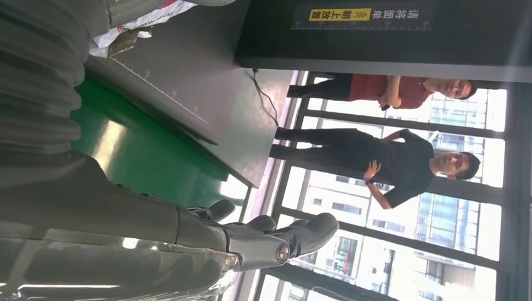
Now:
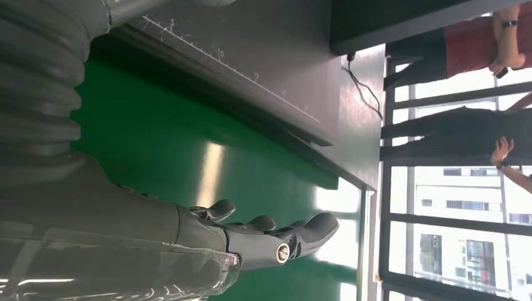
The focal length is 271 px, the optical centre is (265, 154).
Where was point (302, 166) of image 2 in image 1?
[191, 157]
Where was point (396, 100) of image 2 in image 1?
[309, 107]
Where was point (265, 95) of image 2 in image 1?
[153, 92]
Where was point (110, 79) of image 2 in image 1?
out of view
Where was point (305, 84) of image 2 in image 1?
[199, 88]
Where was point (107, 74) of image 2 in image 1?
out of view
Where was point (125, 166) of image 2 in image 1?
out of view
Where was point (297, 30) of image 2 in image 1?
[202, 38]
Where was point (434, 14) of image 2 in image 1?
[314, 60]
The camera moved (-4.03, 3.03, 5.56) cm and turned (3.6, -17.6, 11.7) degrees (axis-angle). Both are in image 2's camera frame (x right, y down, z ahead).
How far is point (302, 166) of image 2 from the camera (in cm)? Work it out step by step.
Same point in image 1: (191, 157)
Lens distortion: small
With the camera's turn undone = (191, 157) rotated by (-3.6, 17.6, -11.7) degrees = (279, 180)
Shift in x = 279 − 302 = -23 px
Pixels from centre = 279 − 265 = 14 px
Depth = (focal length × move right − pixels from centre × move ahead) ÷ shift = (271 × (-4.03) − 14 × 5.56) ÷ (-23) = (-1092.13 − 77.84) ÷ (-23) = -1169.97 ÷ (-23) = 50.9 cm
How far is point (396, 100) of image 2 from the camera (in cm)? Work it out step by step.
Same point in image 1: (309, 107)
Lens distortion: small
With the camera's turn undone = (309, 107) rotated by (-3.6, 17.6, -11.7) degrees = (390, 103)
Shift in x = 390 − 396 = -6 px, too small to triangulate
Depth by eye ≈ 280.4 cm
